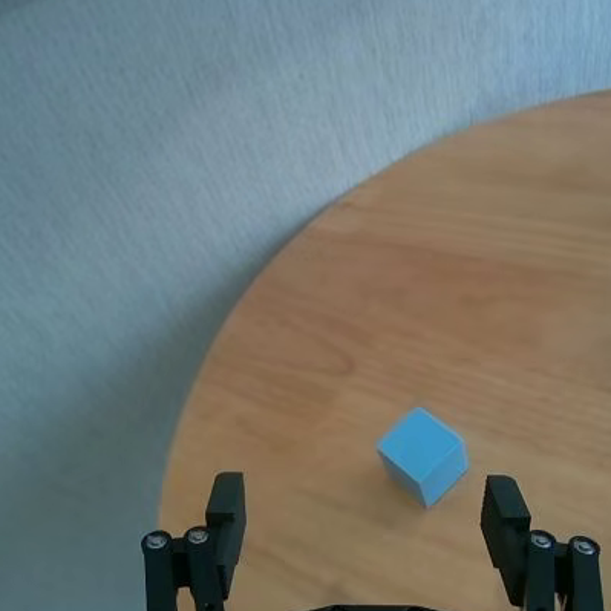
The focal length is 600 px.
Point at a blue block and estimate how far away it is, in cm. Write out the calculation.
Pixel: (423, 455)
Opposite edges: (395, 425), (453, 483)
Apparent span = sqrt((453 - 395)^2 + (483 - 425)^2) = 82 px
True span: about 4.1 cm
Depth = focal length * true span / apparent span = 600 * 4.1 / 82 = 30.0 cm
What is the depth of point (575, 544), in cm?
13.8
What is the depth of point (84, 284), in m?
0.422
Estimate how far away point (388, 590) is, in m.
0.278
